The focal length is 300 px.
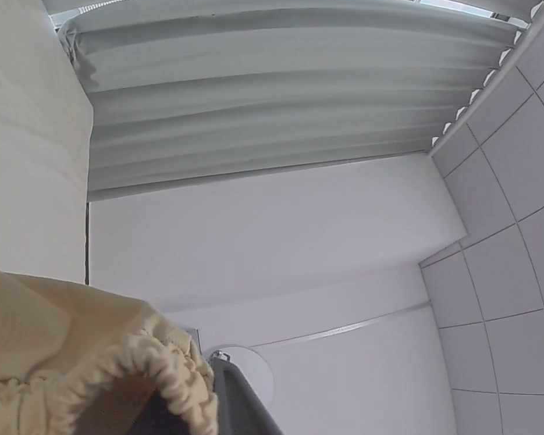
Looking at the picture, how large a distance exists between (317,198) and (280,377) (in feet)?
4.812

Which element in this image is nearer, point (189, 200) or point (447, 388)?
point (189, 200)

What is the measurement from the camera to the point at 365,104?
180.6cm

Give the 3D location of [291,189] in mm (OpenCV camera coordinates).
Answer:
(149, -204, 2260)

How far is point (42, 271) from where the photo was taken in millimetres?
652

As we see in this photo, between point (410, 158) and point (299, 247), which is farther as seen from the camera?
point (410, 158)

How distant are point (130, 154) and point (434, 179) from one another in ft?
8.055

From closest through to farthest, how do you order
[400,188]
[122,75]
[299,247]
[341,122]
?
[122,75], [341,122], [299,247], [400,188]

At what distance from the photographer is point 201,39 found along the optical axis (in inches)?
43.29

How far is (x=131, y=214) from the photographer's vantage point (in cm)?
195.9

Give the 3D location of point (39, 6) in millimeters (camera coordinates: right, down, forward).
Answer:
(-760, -744, 690)

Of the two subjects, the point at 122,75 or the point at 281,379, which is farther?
the point at 281,379

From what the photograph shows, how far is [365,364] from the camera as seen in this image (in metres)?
2.517

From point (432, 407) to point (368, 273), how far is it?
146.7 centimetres

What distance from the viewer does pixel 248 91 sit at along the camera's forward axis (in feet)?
4.877

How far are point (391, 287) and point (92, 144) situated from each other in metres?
2.723

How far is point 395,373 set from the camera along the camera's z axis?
2.544 m

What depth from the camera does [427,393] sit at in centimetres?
253.1

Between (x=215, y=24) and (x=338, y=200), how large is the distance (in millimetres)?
1566

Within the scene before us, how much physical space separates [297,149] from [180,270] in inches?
44.77

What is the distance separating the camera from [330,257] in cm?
217.1

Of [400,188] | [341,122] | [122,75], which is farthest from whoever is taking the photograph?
[400,188]

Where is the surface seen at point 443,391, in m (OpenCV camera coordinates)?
(1.712, 1.630, 2.564)
